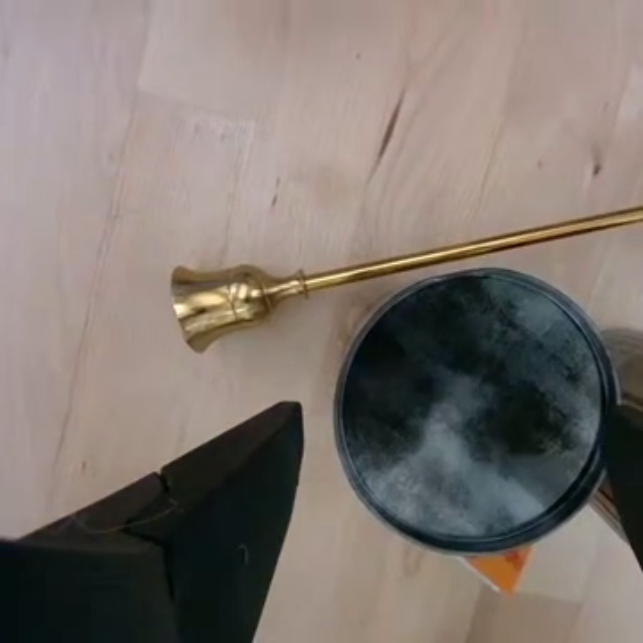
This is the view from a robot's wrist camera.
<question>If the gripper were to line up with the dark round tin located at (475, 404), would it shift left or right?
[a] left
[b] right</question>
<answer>[b] right</answer>
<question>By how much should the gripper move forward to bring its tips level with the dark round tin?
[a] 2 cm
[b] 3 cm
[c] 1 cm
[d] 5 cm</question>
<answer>[d] 5 cm</answer>
